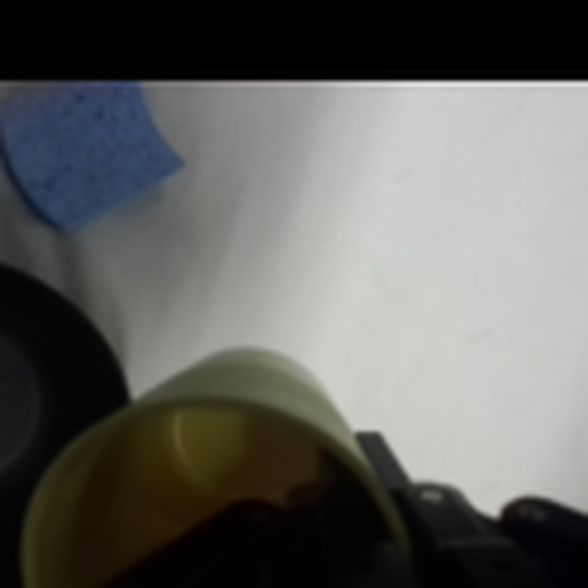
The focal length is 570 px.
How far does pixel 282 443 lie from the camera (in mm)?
179

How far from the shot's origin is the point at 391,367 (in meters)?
0.427

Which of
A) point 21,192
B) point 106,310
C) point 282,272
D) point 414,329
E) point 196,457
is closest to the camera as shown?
point 196,457

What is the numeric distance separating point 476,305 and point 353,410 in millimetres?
128

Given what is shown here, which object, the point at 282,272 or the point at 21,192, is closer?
the point at 21,192

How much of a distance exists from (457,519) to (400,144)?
329 mm

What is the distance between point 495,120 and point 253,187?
189 millimetres

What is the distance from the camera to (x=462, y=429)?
469mm

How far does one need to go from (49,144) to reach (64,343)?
0.306 ft

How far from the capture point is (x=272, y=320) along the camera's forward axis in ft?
1.234

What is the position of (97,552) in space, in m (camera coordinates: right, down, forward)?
(-0.049, 0.064, 0.133)

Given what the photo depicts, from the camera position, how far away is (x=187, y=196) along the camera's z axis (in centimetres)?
34.0

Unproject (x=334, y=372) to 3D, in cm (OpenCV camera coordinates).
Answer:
(2.8, 5.6, 40.5)

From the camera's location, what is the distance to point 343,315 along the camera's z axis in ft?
1.316

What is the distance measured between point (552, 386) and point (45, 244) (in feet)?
1.397

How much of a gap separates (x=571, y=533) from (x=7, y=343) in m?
0.281

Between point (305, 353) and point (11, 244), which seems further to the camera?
point (305, 353)

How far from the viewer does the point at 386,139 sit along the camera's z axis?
395 millimetres

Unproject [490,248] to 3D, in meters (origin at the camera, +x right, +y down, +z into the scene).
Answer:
(0.147, -0.032, 0.451)

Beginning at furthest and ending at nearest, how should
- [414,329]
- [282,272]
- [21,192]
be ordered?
[414,329] → [282,272] → [21,192]

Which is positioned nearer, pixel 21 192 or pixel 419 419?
pixel 21 192

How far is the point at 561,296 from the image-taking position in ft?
1.626

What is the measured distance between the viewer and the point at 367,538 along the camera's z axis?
9.6cm
